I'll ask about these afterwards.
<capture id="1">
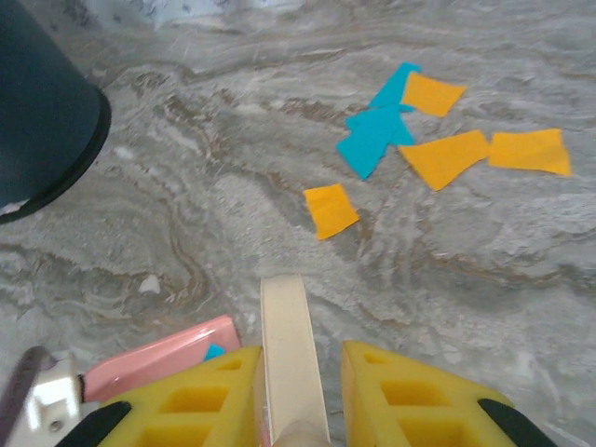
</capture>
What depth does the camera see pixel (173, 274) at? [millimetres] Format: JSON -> {"result_mm": 331}
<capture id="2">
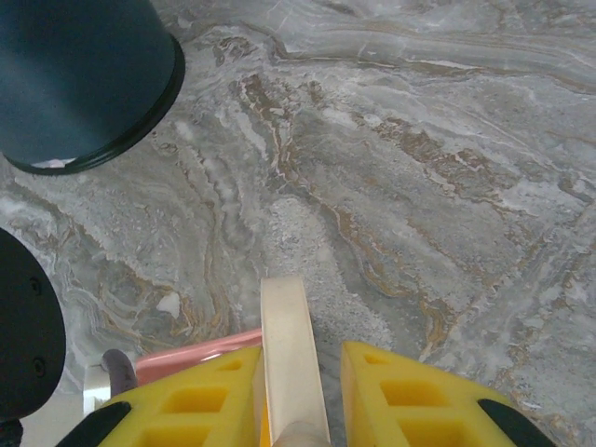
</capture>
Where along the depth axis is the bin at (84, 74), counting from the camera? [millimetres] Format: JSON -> {"result_mm": 308}
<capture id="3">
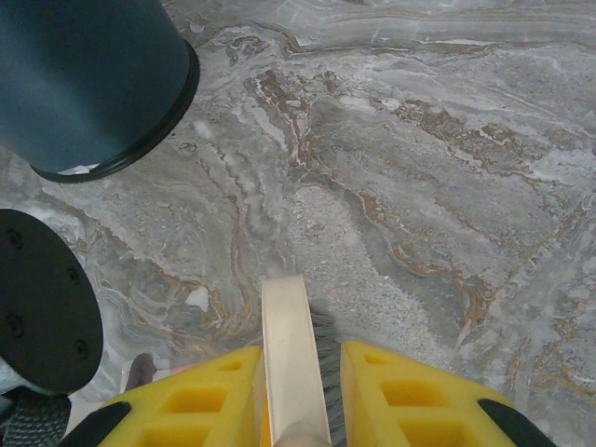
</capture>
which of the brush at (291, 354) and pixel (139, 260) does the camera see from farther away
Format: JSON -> {"result": "pixel (139, 260)"}
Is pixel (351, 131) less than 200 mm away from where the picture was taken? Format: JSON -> {"result": false}
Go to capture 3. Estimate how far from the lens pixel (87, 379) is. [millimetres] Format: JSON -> {"result_mm": 137}
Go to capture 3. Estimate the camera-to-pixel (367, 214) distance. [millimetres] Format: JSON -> {"result_mm": 281}
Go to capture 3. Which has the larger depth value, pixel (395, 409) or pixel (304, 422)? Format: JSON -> {"result": "pixel (304, 422)"}
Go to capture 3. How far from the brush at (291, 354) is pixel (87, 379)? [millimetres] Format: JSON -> {"result_mm": 79}
